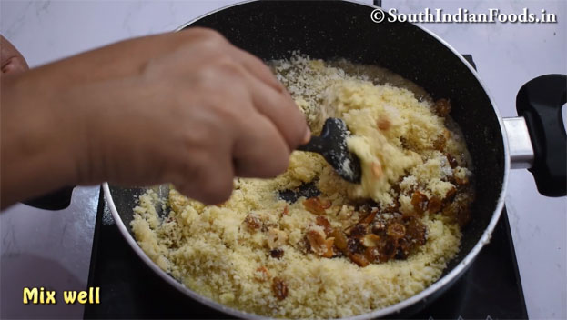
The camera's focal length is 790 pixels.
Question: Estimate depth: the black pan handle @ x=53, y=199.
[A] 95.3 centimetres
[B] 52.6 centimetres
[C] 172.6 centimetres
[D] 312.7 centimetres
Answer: [B] 52.6 centimetres

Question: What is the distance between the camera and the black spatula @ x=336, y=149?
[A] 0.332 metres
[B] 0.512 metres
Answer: [B] 0.512 metres

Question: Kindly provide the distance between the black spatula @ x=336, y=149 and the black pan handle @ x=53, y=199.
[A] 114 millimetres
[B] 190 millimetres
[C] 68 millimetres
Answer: [B] 190 millimetres

